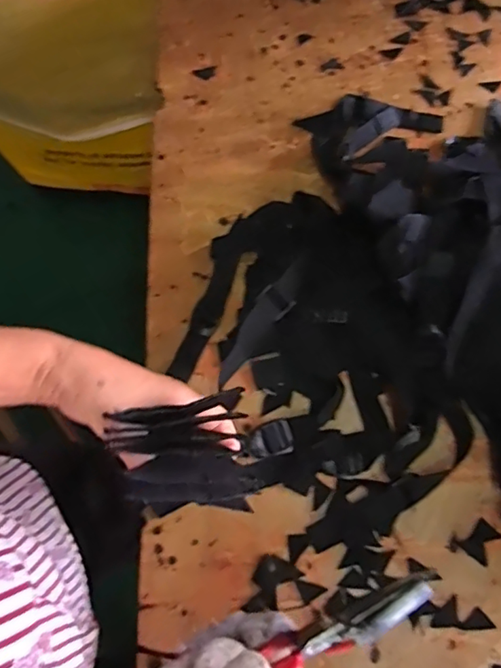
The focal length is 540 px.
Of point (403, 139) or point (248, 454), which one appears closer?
point (248, 454)

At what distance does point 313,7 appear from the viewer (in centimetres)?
69.1

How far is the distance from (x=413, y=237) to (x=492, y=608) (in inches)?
13.37

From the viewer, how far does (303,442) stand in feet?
1.747

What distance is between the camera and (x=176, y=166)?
0.630 metres

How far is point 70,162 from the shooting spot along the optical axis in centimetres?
123.7

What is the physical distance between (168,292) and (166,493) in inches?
10.47

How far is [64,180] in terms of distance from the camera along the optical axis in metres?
1.340

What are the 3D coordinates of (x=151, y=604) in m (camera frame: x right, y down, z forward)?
(-0.088, 0.241, 0.523)

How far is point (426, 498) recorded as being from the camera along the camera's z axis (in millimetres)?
523

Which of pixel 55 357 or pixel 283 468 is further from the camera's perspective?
pixel 283 468

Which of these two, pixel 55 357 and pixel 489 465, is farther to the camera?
pixel 489 465

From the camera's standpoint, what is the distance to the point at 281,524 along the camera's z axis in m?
0.529

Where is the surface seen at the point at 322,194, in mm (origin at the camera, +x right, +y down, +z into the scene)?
(83, -161, 608)

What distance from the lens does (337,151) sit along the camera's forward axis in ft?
1.990

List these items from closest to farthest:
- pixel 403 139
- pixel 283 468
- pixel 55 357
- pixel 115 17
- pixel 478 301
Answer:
1. pixel 55 357
2. pixel 478 301
3. pixel 283 468
4. pixel 403 139
5. pixel 115 17

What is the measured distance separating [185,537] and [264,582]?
0.083 m

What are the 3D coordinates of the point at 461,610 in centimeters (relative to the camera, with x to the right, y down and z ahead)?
(18.9, 24.4, 49.7)

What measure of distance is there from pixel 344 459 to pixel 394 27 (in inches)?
21.59

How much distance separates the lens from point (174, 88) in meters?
0.664

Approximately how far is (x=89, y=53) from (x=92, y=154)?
12.97 inches

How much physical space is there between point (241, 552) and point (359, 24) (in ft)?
2.117

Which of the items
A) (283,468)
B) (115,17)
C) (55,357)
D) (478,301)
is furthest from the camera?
(115,17)
